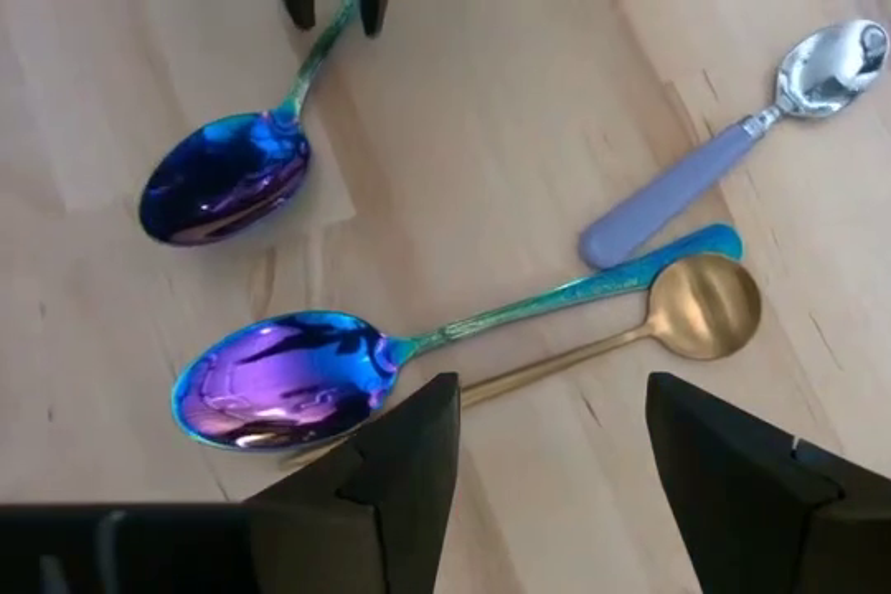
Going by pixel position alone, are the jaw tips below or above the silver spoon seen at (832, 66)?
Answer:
Below.
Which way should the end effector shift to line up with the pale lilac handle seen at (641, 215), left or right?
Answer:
right
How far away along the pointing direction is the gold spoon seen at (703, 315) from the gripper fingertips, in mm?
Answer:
83
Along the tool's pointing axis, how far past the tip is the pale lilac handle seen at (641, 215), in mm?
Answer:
110
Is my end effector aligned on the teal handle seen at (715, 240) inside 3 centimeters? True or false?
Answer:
False.
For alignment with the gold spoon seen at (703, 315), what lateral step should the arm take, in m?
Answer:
right by 0.059
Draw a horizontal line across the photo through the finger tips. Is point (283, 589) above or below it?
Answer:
Below.
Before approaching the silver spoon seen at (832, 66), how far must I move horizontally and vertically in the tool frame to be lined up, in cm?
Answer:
right by 12.2, up by 6.9
